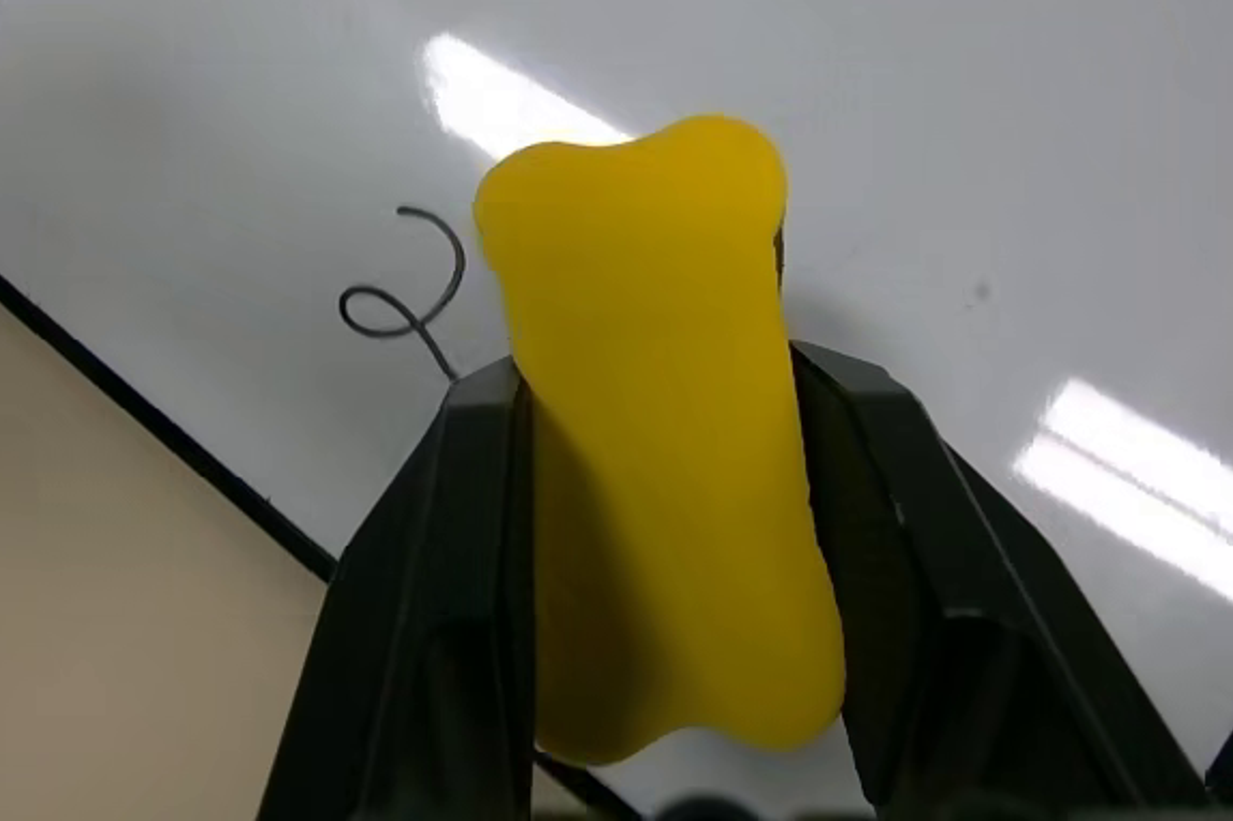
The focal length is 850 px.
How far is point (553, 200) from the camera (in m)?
0.092
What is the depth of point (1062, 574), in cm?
6.5
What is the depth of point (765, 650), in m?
0.081
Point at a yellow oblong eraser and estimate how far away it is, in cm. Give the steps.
Position in the image: (684, 596)
Opposite edges: (624, 145), (694, 725)
Apparent size = √((694 - 624)² + (725 - 145)²) = 584 px
Real size ≈ 6.0 cm
Distance from the camera = focal length · real size / apparent size = 850 · 6.0 / 584 = 8.7 cm
